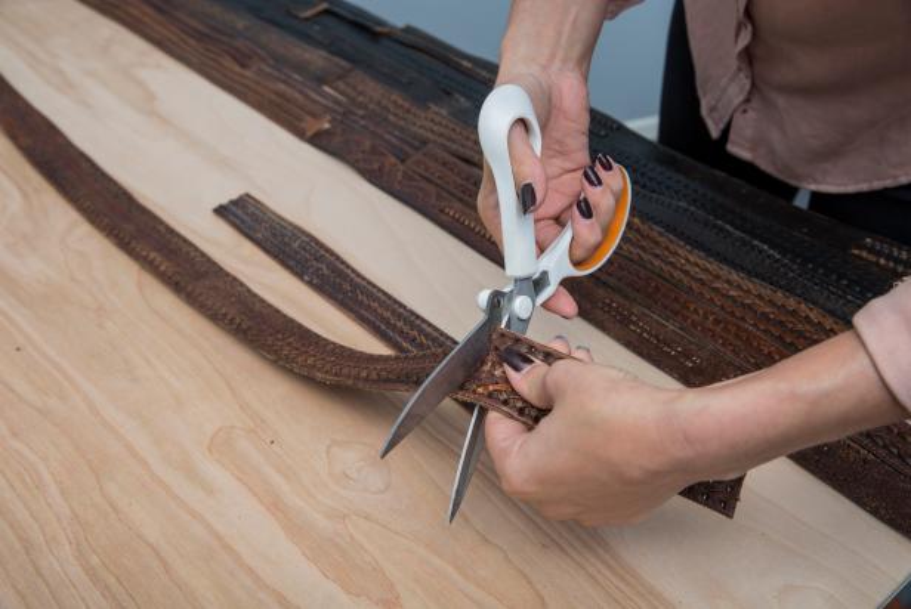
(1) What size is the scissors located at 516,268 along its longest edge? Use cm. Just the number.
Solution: 22.2
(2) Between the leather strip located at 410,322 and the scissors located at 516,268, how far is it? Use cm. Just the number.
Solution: 11.1
